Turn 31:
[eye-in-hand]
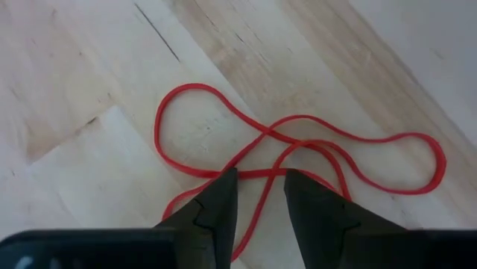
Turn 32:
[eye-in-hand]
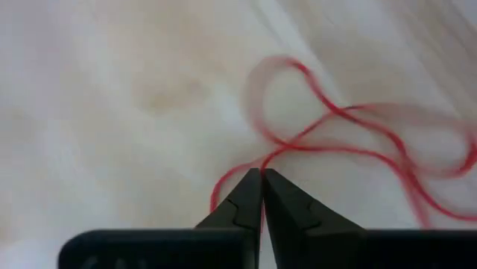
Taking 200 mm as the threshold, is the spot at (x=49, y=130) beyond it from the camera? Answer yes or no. no
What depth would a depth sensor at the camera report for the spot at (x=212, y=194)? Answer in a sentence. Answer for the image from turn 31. The spot at (x=212, y=194) has a depth from the camera of 78 mm.
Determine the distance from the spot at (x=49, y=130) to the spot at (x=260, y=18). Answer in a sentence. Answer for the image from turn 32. The distance from the spot at (x=49, y=130) to the spot at (x=260, y=18) is 123 mm.
